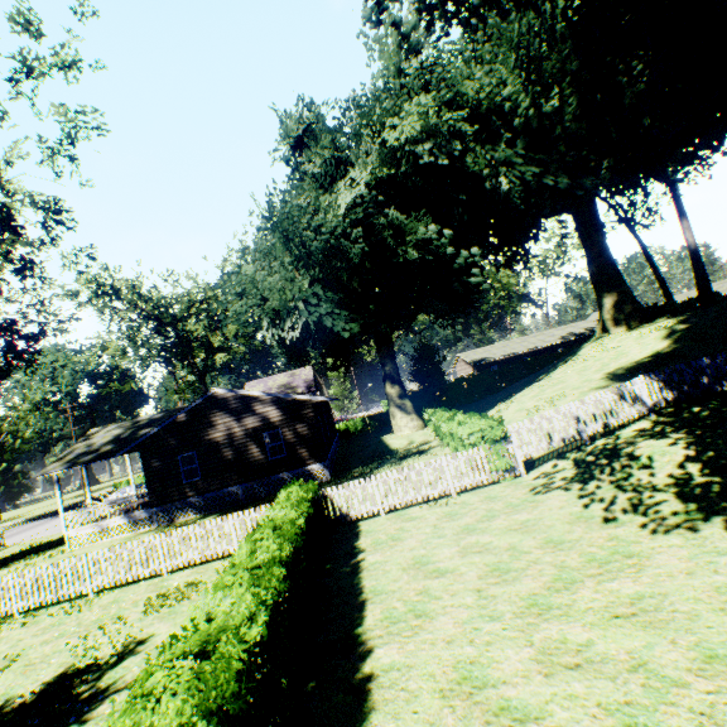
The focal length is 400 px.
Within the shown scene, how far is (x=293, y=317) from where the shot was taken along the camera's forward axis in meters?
28.7

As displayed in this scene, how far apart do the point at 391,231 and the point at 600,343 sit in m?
17.1

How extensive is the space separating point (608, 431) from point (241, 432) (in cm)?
1795

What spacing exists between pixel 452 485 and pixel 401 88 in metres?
23.7

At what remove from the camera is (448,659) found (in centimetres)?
616

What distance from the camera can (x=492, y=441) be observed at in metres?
14.2

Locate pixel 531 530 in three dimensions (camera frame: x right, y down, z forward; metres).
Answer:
(3.96, 3.94, 9.82)

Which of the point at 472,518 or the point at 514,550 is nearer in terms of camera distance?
the point at 514,550

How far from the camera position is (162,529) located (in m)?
21.3

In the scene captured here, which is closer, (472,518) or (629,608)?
(629,608)

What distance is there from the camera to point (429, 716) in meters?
5.23

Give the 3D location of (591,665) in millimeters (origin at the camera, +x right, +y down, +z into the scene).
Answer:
(2905, 3866, 5399)

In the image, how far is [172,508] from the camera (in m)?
22.8

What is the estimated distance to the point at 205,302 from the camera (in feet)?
149

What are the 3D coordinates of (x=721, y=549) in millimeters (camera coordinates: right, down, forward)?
(6071, 3158, 7195)

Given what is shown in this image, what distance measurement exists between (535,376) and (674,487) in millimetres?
25368

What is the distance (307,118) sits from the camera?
26735 millimetres

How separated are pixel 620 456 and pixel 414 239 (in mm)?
14627

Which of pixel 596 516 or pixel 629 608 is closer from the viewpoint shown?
pixel 629 608

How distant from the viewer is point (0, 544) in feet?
99.3

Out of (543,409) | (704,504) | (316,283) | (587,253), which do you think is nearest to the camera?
(704,504)

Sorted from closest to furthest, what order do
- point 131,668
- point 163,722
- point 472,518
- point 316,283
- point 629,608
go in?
1. point 163,722
2. point 629,608
3. point 131,668
4. point 472,518
5. point 316,283

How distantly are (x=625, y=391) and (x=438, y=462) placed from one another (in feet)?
23.1
